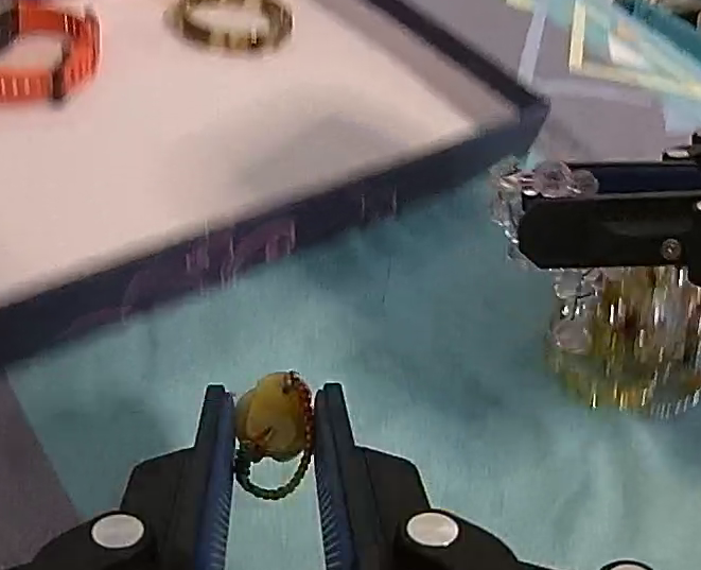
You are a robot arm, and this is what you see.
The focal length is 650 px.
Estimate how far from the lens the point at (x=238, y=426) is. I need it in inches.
4.6 inches
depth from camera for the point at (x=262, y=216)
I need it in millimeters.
188 millimeters
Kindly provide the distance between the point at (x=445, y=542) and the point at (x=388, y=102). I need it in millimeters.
254 millimeters
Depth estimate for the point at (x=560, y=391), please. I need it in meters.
0.210 meters
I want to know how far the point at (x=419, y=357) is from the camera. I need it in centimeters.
20.6 centimeters
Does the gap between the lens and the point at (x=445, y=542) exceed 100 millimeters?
No
